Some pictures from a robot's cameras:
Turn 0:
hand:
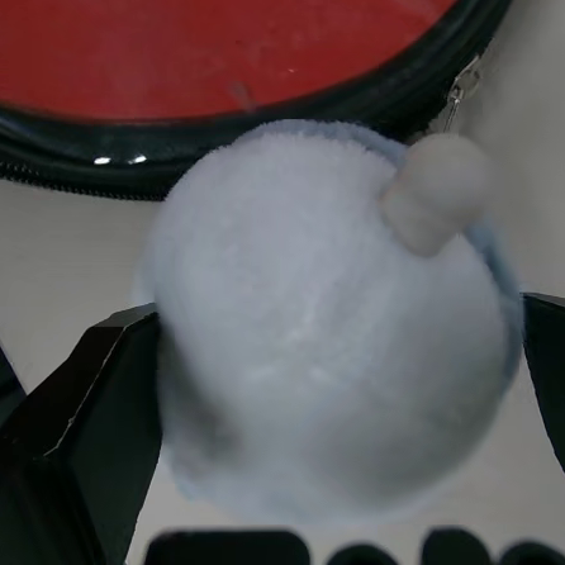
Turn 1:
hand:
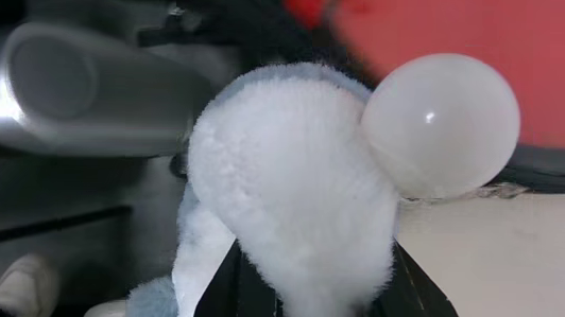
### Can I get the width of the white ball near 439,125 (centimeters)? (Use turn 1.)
2.3 cm

